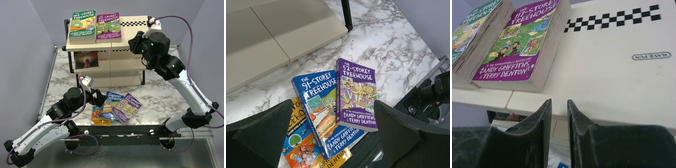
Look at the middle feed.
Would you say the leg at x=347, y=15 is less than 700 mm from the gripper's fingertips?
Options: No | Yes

Yes

